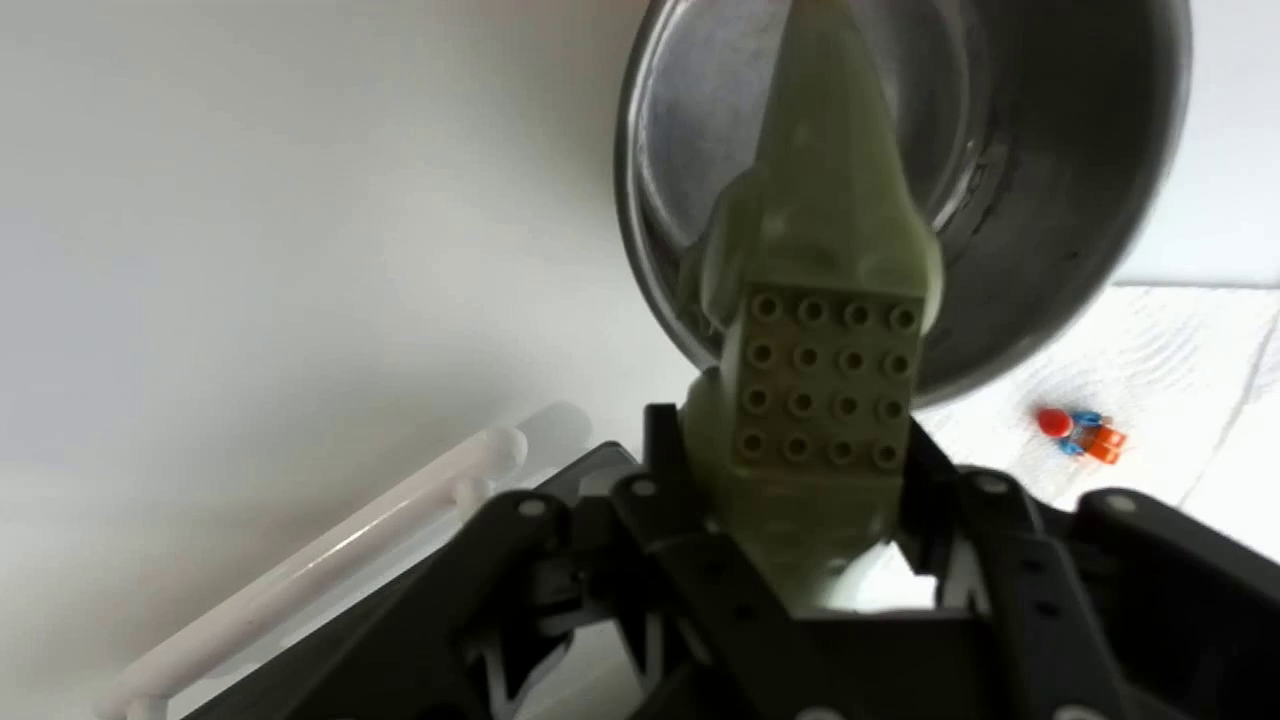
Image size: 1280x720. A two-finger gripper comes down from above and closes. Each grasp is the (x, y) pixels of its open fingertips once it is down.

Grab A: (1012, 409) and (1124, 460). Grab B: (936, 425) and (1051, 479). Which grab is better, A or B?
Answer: A

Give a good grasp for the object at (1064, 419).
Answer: [[1000, 425], [1145, 435]]

